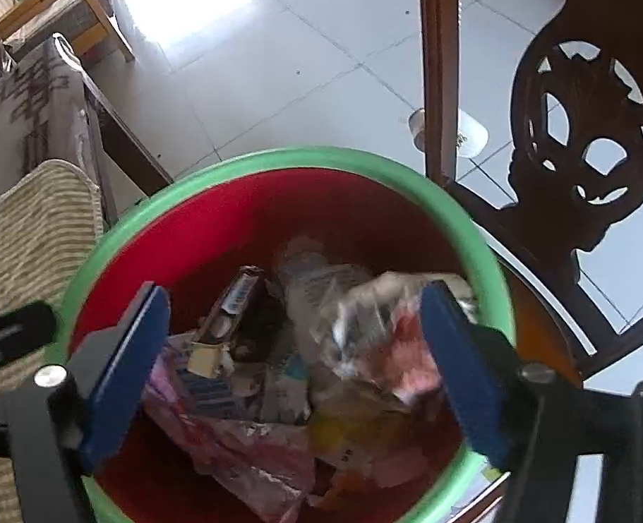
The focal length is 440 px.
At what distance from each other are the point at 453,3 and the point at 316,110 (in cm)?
104.4

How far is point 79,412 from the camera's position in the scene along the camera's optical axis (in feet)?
0.233

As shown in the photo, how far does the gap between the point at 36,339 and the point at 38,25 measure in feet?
7.062

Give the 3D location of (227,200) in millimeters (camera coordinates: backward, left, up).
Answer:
(-276, 61, 39)

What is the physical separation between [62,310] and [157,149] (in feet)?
4.600

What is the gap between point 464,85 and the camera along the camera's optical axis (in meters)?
1.255

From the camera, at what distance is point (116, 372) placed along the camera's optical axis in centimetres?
8.3

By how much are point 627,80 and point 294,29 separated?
161.8cm

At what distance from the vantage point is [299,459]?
9.42 inches

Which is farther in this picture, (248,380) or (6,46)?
(6,46)

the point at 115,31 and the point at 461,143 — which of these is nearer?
the point at 461,143

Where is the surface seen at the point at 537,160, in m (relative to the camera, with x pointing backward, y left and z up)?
(-0.387, -0.217, 0.091)

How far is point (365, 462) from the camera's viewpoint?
0.742 feet

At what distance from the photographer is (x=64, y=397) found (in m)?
0.071

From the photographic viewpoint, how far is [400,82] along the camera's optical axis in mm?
1322

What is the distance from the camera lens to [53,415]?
0.217 feet

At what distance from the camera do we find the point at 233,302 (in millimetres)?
276

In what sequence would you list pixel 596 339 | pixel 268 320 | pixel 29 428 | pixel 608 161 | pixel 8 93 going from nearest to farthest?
pixel 29 428, pixel 268 320, pixel 608 161, pixel 596 339, pixel 8 93

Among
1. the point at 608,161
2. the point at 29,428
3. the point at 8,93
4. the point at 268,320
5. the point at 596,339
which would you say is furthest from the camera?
the point at 8,93

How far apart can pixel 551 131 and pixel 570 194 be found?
0.066 meters

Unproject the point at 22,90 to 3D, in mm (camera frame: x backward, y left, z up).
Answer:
(-519, 466, 244)

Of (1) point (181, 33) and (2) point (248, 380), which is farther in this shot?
(1) point (181, 33)

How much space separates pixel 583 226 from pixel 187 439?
393 mm
